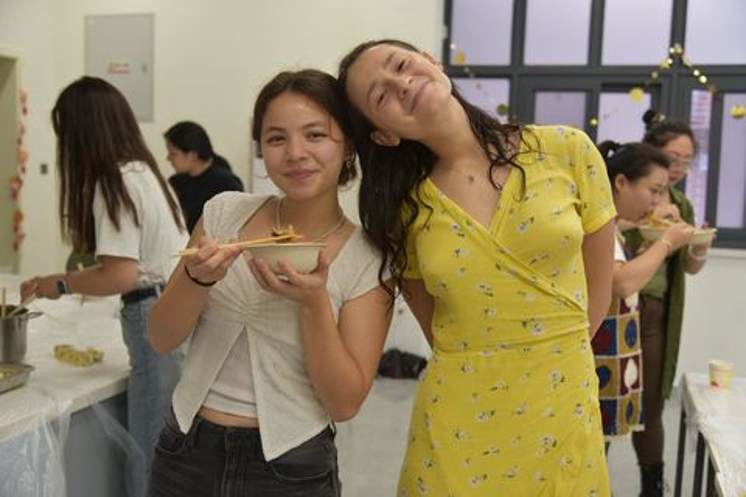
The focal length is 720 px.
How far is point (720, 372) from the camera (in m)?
2.064
